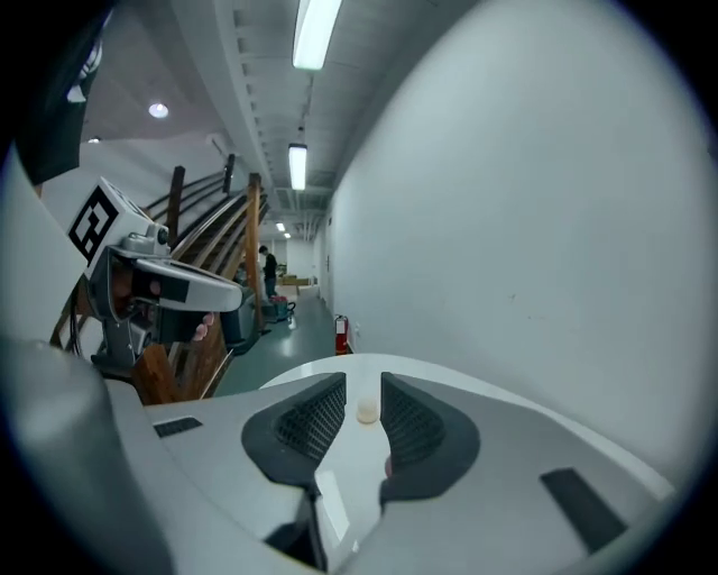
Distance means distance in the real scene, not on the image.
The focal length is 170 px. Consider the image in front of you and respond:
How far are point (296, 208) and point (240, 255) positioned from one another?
2.13 metres

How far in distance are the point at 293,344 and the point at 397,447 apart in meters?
2.32

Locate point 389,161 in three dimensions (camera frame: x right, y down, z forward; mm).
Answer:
(164, -829, 937)

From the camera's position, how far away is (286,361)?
171.0 cm

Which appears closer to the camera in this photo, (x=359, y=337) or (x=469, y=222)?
(x=469, y=222)

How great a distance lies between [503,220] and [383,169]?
0.96 metres

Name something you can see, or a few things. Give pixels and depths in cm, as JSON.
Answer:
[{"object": "cream ball", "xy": [367, 412], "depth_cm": 27.6}]

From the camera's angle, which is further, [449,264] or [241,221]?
[241,221]

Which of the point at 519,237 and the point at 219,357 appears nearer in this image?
the point at 519,237

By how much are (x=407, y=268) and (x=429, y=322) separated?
0.946ft

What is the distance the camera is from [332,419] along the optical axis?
8.8 centimetres

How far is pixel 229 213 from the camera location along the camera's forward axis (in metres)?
1.53

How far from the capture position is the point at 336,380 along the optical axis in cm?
9.7

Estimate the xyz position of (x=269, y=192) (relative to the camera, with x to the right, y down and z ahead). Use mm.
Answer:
(-1909, -1973, 2912)

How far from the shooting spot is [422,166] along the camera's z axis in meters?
0.67

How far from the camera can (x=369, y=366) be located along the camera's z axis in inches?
18.38

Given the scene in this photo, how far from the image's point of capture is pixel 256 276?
234.2 centimetres

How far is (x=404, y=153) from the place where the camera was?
30.88 inches
